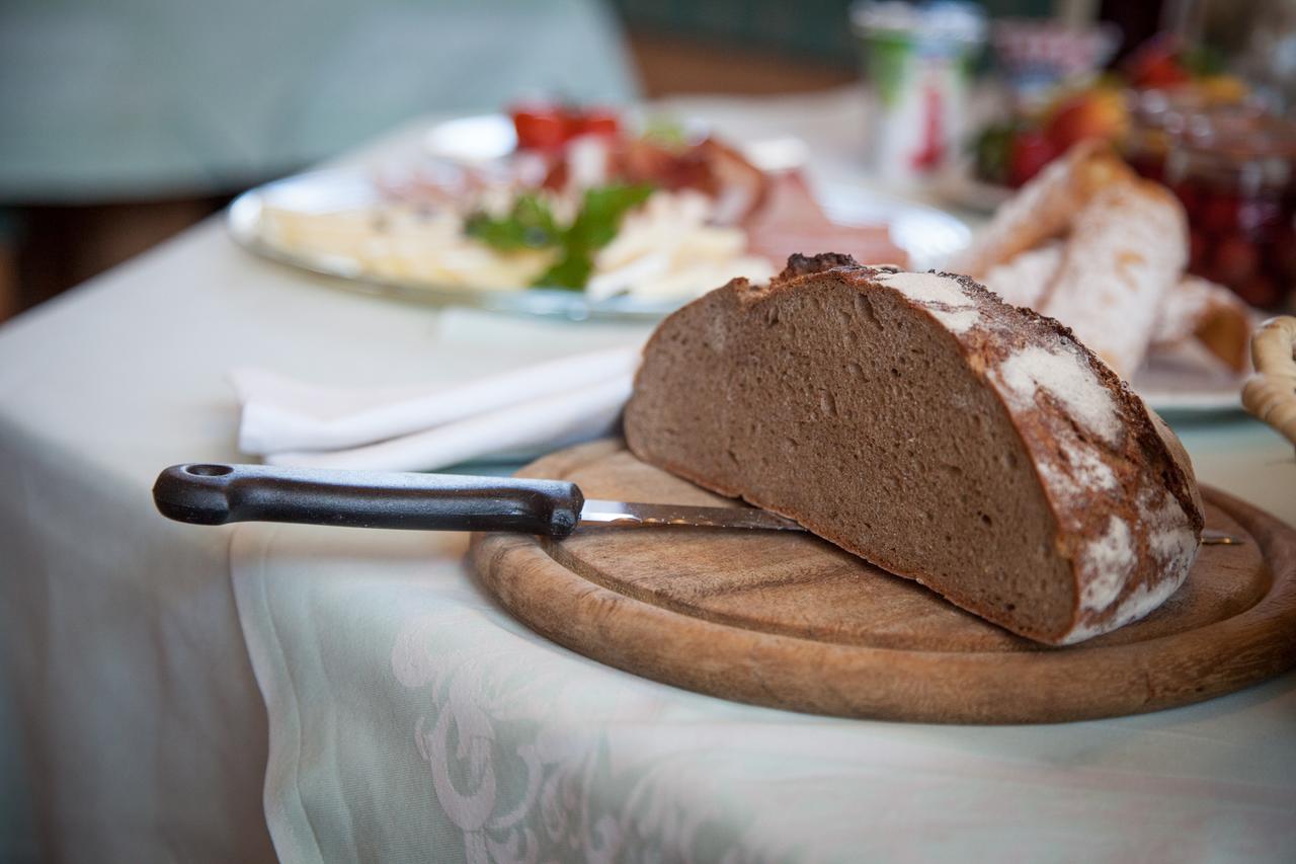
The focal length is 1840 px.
Euclidean point (1201, 303)–the folded white napkin located at (431, 416) (metres) = 0.34
the knife located at (433, 502) distance to camera (metres) = 0.54
additional distance the green herb garnish located at (563, 240) beyond the folded white napkin located at (431, 416) (metres) = 0.24
